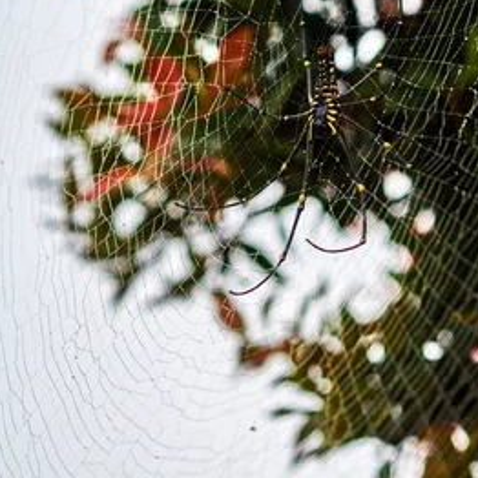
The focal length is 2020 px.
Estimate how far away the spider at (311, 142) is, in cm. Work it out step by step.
Edge pixels: (302, 22), (235, 296)
Actual size ~ 13.7 cm
Apparent size = sqrt((302 - 235)**2 + (296 - 22)**2) = 282 px
Distance from the camera = focal length * actual size / apparent size = 2020 * 13.7 / 282 = 98.1 cm
